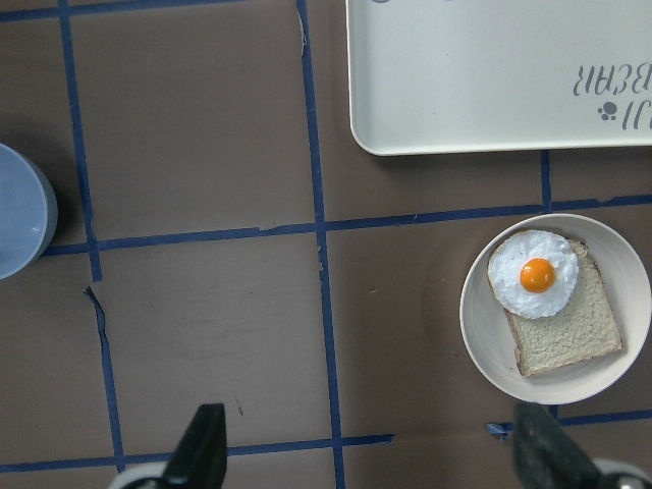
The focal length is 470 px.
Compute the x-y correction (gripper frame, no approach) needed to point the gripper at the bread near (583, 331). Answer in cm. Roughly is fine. 25 cm right, 7 cm down.
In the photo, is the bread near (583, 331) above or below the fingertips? Above.
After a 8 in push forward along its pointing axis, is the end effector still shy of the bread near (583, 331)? Yep.
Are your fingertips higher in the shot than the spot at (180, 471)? Yep.
